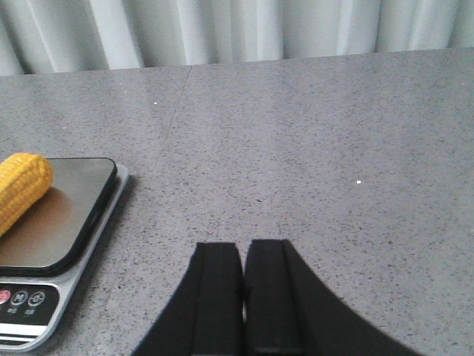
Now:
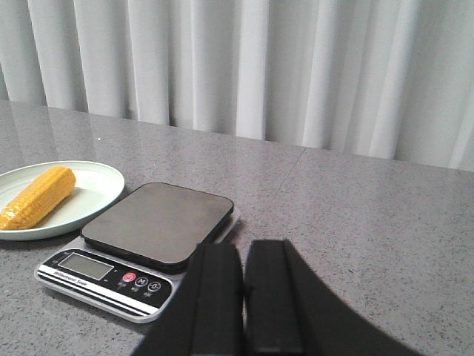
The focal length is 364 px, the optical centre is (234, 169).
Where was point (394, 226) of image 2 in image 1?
[294, 136]
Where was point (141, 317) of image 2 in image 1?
[28, 343]
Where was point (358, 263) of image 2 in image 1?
[265, 189]
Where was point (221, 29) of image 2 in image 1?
out of view
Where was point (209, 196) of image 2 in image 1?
[85, 161]
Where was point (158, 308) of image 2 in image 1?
[46, 325]
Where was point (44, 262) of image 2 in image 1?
out of view
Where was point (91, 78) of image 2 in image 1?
out of view
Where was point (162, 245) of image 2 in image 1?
[34, 244]
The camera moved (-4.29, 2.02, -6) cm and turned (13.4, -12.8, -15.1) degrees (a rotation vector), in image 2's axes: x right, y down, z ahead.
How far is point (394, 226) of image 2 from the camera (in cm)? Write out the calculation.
Same point in image 1: (294, 136)
Lens distortion: small
Without the rotation = (294, 136) rotated by (-13.4, 12.8, 15.1) degrees = (378, 251)
Shift in y = 251 - 226 = 25 px
Pixels from centre = 251 - 169 = 82 px
Depth = (focal length * move down - pixels from centre * move ahead) / shift = (364 * 2.02 - 82 * (-6)) / 25 = (735.28 - (-492)) / 25 = 1227.28 / 25 = 49.1 cm
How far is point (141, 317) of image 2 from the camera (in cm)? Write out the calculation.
Same point in image 1: (28, 343)
Lens distortion: small
Without the rotation = (28, 343) rotated by (-13.4, 12.8, 15.1) degrees = (58, 379)
Shift in x = 58 - 141 = -83 px
Pixels from centre = 58 - 234 = -176 px
Depth = (focal length * move right - pixels from centre * move ahead) / shift = (364 * (-4.29) - (-176) * (-6)) / (-83) = (-1561.56 - 1056) / (-83) = -2617.56 / (-83) = 31.5 cm
